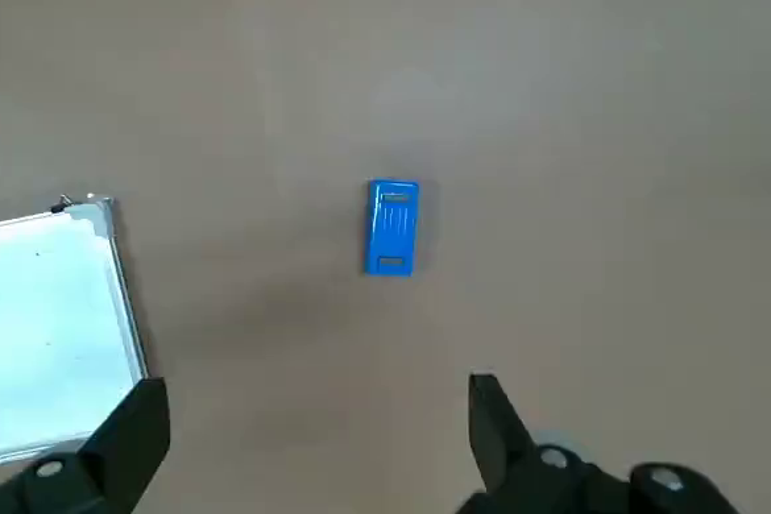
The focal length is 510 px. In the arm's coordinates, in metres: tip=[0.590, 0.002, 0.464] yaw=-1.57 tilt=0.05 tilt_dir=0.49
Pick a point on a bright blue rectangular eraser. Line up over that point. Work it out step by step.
Bright blue rectangular eraser: at (394, 198)
Where the gripper would land: (354, 218)
Error right in the image ≈ 0.046 m
Error up in the image ≈ 0.026 m
Image right, in the arm's axes = (cos(yaw), sin(yaw)) = (cos(-1.57), sin(-1.57)) = (0.001, -1.000)
Image up, in the arm's axes = (-sin(yaw), cos(yaw)) = (1.000, 0.001)
Move = error right × image right + error up × image up = 0.046 × (0.001, -1.000) + 0.026 × (1.000, 0.001) = (0.026, -0.046) m
New position = tip + move = (0.590, 0.002) + (0.026, -0.046) = (0.616, -0.044) m
Length of the move = √(0.026² + (-0.046)²) = 0.053 m
Lined up before the move (within 0.02 m)? 0.053 ≥ 0.02, so no
